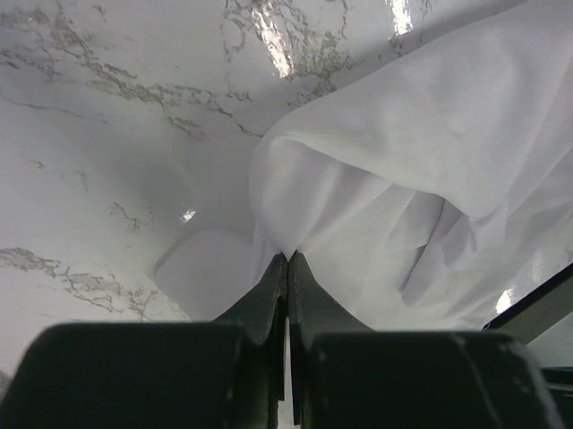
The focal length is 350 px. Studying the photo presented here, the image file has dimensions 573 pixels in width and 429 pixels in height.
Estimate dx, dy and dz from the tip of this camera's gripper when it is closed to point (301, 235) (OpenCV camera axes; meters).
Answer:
(0.006, -0.009, 0.024)

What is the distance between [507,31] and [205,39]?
165mm

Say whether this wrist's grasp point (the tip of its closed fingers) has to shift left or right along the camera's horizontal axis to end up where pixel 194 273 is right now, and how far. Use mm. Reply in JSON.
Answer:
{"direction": "left", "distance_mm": 55}

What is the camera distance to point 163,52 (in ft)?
0.459

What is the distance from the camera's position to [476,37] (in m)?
0.187

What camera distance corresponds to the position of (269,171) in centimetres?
17.2

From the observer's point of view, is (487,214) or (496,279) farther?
(496,279)

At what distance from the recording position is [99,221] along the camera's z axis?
165 mm

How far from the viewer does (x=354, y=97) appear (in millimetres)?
174

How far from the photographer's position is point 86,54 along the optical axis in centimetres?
13.0

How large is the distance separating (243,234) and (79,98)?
0.105m

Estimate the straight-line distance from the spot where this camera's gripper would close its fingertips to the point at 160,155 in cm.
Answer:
7.6

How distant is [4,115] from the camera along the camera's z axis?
0.129 metres

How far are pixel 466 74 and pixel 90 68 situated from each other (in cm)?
18.5

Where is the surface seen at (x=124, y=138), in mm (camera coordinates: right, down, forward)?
(-72, -34, 151)

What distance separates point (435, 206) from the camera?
259mm

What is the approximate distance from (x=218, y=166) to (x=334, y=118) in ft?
0.204

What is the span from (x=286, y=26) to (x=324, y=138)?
0.052 metres

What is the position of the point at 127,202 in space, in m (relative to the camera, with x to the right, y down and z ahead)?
(-0.078, -0.006, 0.166)

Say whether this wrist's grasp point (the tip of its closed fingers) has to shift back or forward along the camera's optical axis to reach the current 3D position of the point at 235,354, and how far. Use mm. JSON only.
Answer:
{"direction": "back", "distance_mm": 112}

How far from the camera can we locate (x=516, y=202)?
307mm

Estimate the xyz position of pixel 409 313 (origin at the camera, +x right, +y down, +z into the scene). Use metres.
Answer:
(0.113, 0.094, 0.335)

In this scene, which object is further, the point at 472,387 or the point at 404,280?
the point at 404,280

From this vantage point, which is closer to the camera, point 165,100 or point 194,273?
point 165,100

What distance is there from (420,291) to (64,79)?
0.291 m

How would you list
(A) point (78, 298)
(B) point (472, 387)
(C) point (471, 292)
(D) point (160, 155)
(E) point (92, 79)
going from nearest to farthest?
(B) point (472, 387) < (E) point (92, 79) < (D) point (160, 155) < (A) point (78, 298) < (C) point (471, 292)

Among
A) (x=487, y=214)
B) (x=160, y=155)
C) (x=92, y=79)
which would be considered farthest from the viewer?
(x=487, y=214)
